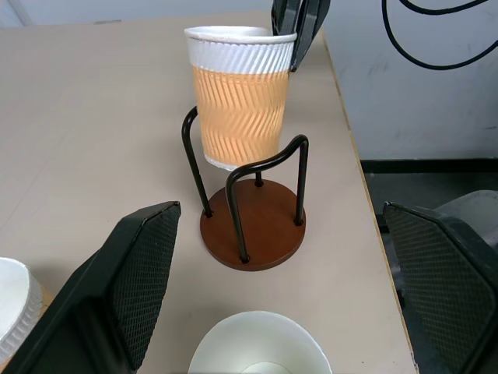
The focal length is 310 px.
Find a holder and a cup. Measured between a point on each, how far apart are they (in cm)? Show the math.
Holder: at (270, 209), depth ≈ 30.8 cm
Cup: at (241, 64), depth ≈ 18.5 cm
Offset in the image plane ≈ 10.0 cm
Depth offset = 30.8 - 18.5 = 12.3 cm
Straight-line distance = sqrt(offset in the image plane^2 + depth offset^2) = sqrt(10.0^2 + 12.3^2) = 15.9 cm
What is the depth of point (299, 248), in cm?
28.6
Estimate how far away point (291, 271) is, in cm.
27.2
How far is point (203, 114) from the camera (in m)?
0.219
